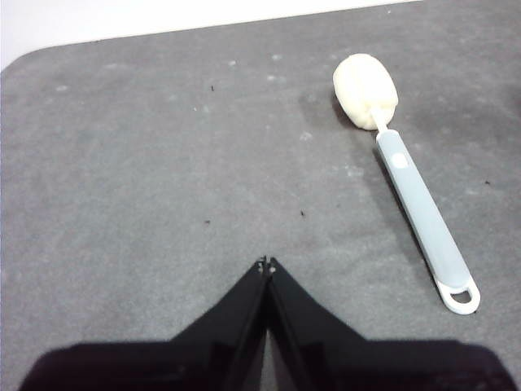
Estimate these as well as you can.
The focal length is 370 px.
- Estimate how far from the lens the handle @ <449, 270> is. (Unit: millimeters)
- 215 millimeters
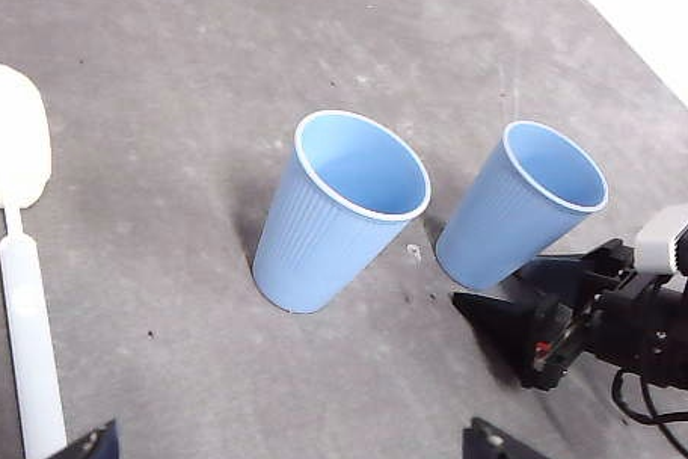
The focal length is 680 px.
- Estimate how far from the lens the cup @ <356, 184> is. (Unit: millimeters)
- 431 millimeters
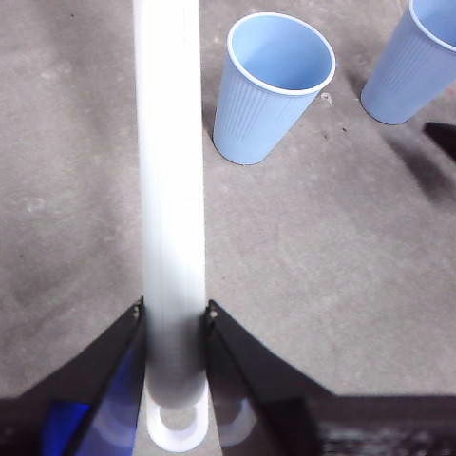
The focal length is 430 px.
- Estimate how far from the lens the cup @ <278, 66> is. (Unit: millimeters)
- 375 millimeters
